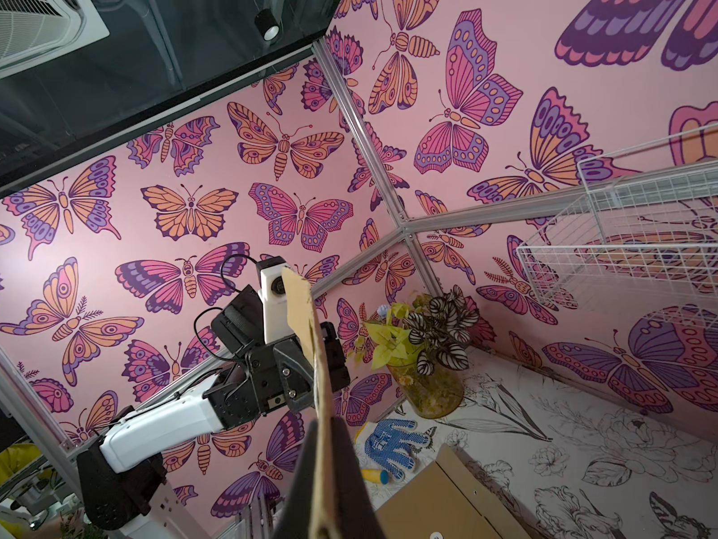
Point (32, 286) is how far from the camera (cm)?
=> about 60.7 cm
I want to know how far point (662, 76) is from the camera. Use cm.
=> about 37.7 cm
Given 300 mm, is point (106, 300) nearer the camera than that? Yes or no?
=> no
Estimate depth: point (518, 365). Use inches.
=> about 32.1 in
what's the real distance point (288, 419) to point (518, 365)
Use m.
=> about 0.624 m
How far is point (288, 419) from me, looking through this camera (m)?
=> about 0.851 m
